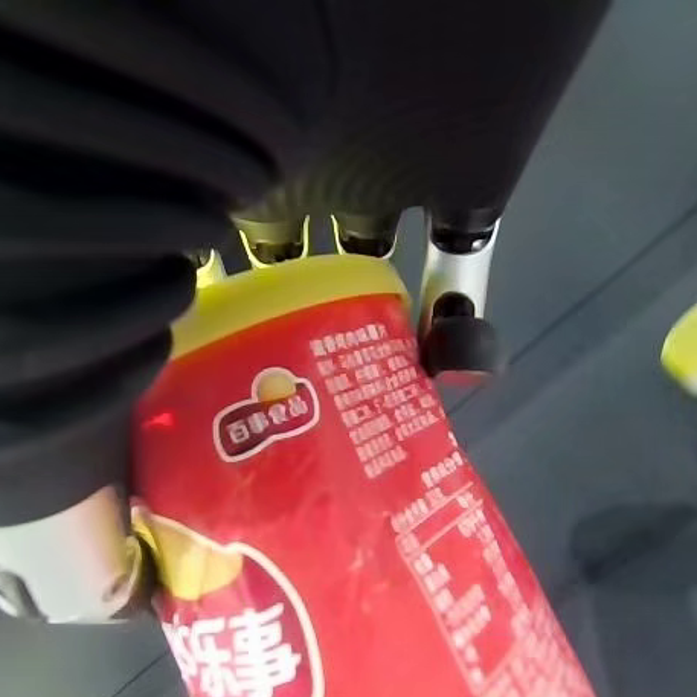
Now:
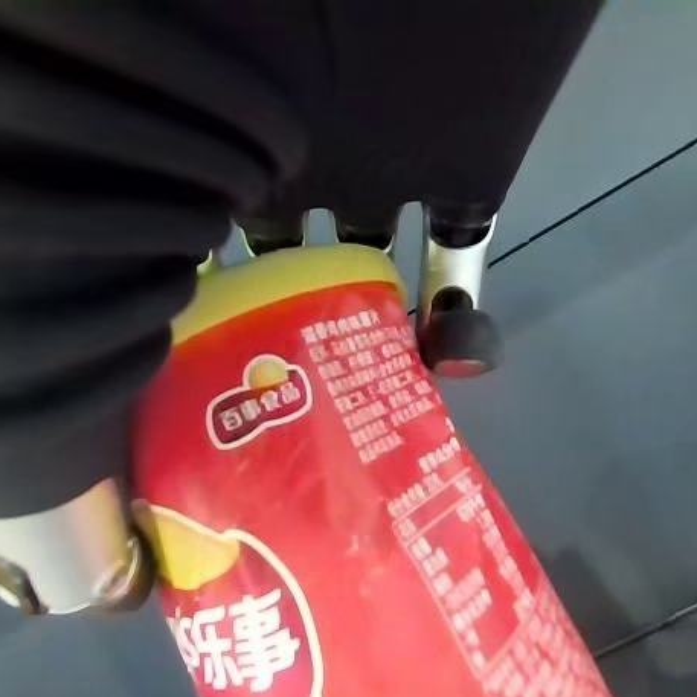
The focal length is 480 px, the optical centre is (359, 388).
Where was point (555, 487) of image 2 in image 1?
[627, 464]
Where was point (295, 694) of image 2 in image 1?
moved
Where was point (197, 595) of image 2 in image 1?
moved
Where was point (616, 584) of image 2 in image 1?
[676, 512]
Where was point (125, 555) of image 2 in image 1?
on the gripper
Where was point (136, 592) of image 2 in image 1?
on the gripper
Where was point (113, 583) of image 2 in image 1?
on the gripper
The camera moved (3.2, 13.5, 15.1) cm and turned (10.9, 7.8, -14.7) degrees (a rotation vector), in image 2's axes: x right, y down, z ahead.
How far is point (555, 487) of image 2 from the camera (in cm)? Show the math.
Match in image 1: (627, 464)
Lens distortion: small
Without the rotation = (627, 464) rotated by (-10.9, -7.8, 14.7) degrees = (522, 612)
Parallax in y = 612 - 487 = 125 px
Pixels from centre = 612 - 388 = 224 px
Depth = (focal length * move down - pixels from centre * move ahead) / parallax = (480 * 13.5 - 224 * 15.1) / 125 = (6480 - 3382.4) / 125 = 3097.6 / 125 = 24.8 cm
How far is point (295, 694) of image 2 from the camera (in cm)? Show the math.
Match in image 1: it moved, so can't triangulate
Depth: about 7.8 cm
